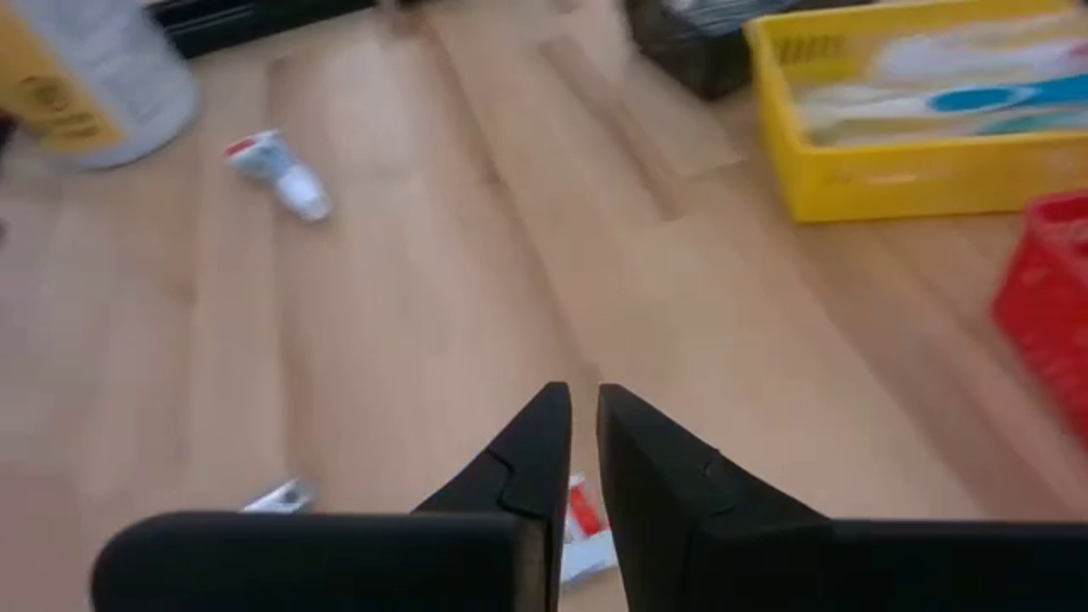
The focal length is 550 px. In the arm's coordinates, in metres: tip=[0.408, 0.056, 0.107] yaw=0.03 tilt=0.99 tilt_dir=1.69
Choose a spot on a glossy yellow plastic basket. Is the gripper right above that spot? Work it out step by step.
Glossy yellow plastic basket: pixel (983, 172)
Going straight down, the gripper lands at: (611, 547)
Offset right in the picture ≈ 0.175 m
Offset up in the picture ≈ 0.142 m
Picture right, in the arm's axes = (cos(yaw), sin(yaw)) = (cos(0.03), sin(0.03)) = (1.000, 0.030)
Picture up, in the arm's axes = (-sin(yaw), cos(yaw)) = (-0.030, 1.000)
Move = offset right * picture right + offset up * picture up = 0.175 * (1.000, 0.030) + 0.142 * (-0.030, 1.000) = (0.171, 0.147) m
Target = tip + move = (0.408, 0.056) + (0.171, 0.147) = (0.579, 0.203) m
Distance to move = sqrt(0.171^2 + 0.147^2) = 0.225 m
Lined up (within 0.02 m)? 0.225 >= 0.02, so no
